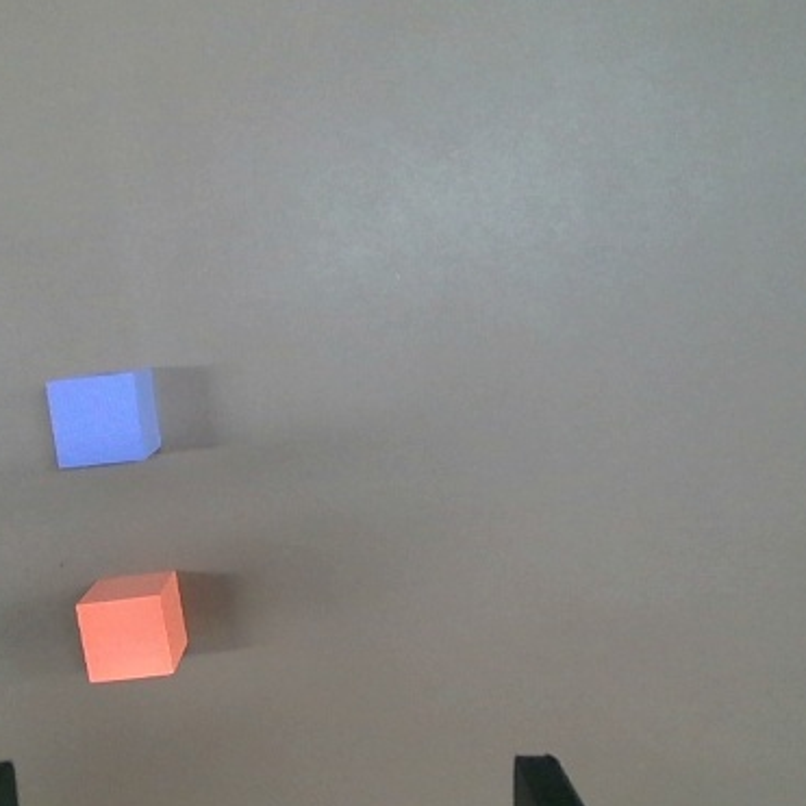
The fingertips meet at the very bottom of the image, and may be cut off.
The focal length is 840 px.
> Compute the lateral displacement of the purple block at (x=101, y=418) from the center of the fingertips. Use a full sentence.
The side offset from the fingertips to the purple block at (x=101, y=418) works out to 0.134 meters to the left.
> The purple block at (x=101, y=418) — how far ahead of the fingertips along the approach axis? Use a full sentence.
Looking down the gripper's axis, the fingertips are behind the purple block at (x=101, y=418) by 0.410 meters.
